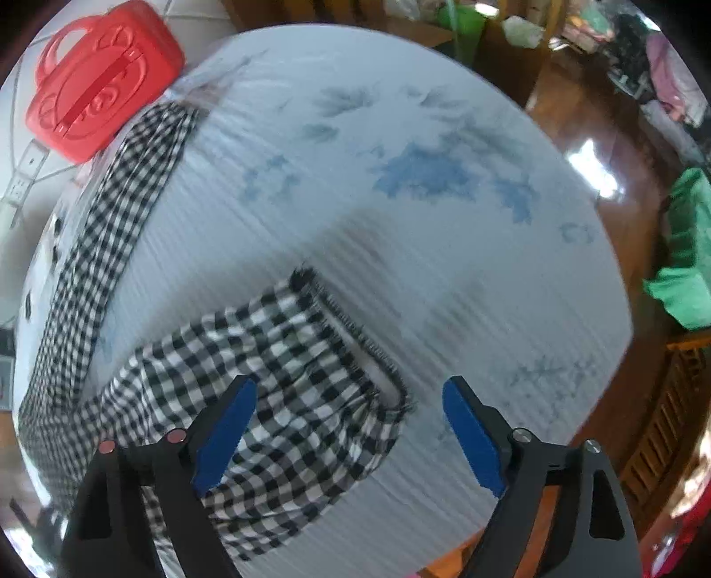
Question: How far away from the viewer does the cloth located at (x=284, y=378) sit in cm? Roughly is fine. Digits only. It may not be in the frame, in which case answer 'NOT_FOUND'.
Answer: 17

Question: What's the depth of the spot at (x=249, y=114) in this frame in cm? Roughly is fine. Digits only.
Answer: 24

